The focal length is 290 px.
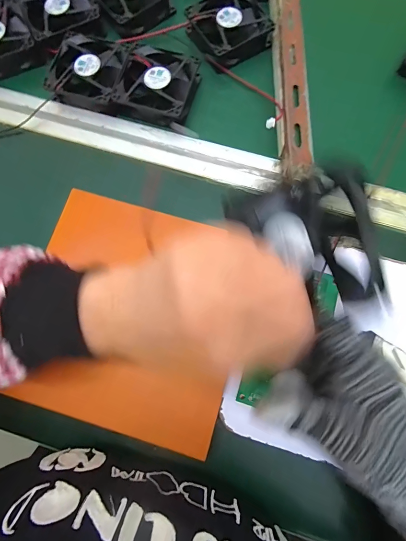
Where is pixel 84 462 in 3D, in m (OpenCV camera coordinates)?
(-0.087, 0.142, 0.220)

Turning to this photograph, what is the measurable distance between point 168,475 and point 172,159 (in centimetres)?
30.2

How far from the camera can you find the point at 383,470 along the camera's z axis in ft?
0.520

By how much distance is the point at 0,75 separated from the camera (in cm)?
35.2

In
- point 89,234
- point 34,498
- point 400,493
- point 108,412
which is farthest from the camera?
point 89,234

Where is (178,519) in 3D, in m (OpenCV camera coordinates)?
(-0.016, 0.163, 0.194)

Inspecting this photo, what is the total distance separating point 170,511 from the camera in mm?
198

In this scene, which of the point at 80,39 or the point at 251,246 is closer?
the point at 251,246

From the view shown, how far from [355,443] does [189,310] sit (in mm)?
124

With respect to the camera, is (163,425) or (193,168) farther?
(193,168)

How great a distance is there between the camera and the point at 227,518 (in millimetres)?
207

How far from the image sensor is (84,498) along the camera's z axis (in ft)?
0.613

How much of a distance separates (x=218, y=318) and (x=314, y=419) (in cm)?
9.9

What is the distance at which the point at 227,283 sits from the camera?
13.3 cm

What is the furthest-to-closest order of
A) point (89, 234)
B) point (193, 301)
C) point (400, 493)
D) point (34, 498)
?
point (89, 234), point (34, 498), point (400, 493), point (193, 301)

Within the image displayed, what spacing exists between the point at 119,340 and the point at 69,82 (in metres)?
0.316

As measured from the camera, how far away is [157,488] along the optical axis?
212mm

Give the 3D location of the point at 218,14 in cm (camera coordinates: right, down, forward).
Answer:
(1.8, -29.7, 33.9)

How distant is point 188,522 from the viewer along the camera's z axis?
0.637ft

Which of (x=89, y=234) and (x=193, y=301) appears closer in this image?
(x=193, y=301)

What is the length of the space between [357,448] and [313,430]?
2.3 centimetres

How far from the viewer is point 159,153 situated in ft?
1.088

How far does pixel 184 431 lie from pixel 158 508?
0.058 m
